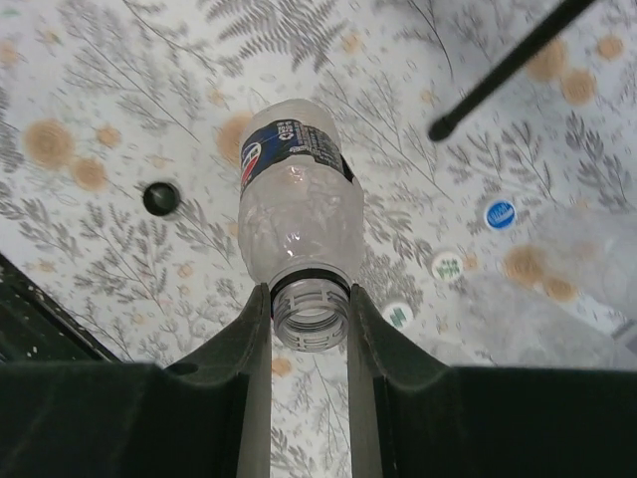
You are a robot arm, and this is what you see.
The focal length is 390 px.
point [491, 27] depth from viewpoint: 32.1 centimetres.
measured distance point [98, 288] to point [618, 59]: 50.1 centimetres.
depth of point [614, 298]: 36.4 centimetres.
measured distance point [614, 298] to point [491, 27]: 27.1 centimetres.
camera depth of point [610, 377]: 3.3 centimetres.
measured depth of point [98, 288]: 36.4 centimetres.
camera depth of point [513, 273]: 36.1 centimetres.
